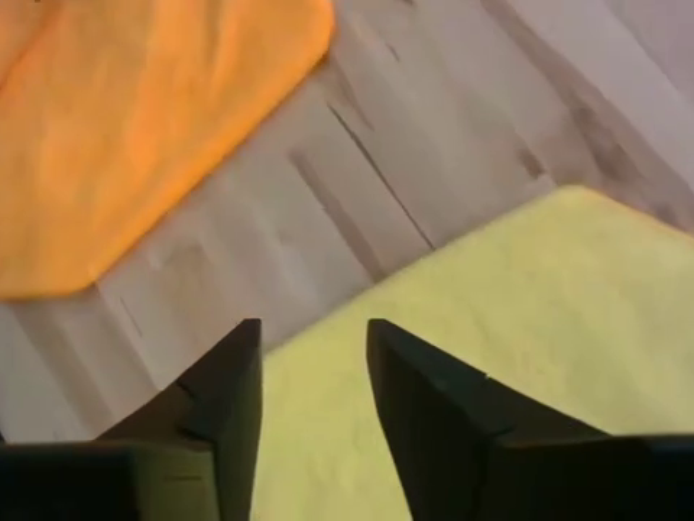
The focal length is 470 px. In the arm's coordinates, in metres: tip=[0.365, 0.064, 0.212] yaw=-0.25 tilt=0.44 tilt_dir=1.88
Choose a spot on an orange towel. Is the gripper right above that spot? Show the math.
Orange towel: pixel (99, 99)
Going straight down, the gripper lands at: (373, 290)
Gap right in the picture ≈ -0.211 m
Gap up in the picture ≈ 0.145 m
Picture right, in the arm's axes = (cos(yaw), sin(yaw)) = (cos(-0.25), sin(-0.25)) = (0.969, -0.247)
Picture up, in the arm's axes = (-sin(yaw), cos(yaw)) = (0.247, 0.969)
Move = gap right · picture right + gap up · picture up = -0.211 · (0.969, -0.247) + 0.145 · (0.247, 0.969) = (-0.169, 0.193) m
Target = tip + move = (0.365, 0.064) + (-0.169, 0.193) = (0.196, 0.257) m
Distance to move = √((-0.169)² + 0.193²) = 0.257 m
Lined up (within 0.02 m)? 0.257 ≥ 0.02, so no
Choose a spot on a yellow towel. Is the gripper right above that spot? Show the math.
Yellow towel: pixel (577, 298)
Going straight down, the gripper lands at: (373, 290)
Gap right in the picture ≈ 0.127 m
Gap up in the picture ≈ -0.003 m
Picture right, in the arm's axes = (cos(yaw), sin(yaw)) = (cos(-0.25), sin(-0.25)) = (0.969, -0.247)
Picture up, in the arm's axes = (-sin(yaw), cos(yaw)) = (0.247, 0.969)
Move = gap right · picture right + gap up · picture up = 0.127 · (0.969, -0.247) + (-0.003) · (0.247, 0.969) = (0.122, -0.034) m
Target = tip + move = (0.365, 0.064) + (0.122, -0.034) = (0.487, 0.030) m
Distance to move = √(0.122² + (-0.034)²) = 0.127 m
Lined up (within 0.02 m)? 0.127 ≥ 0.02, so no
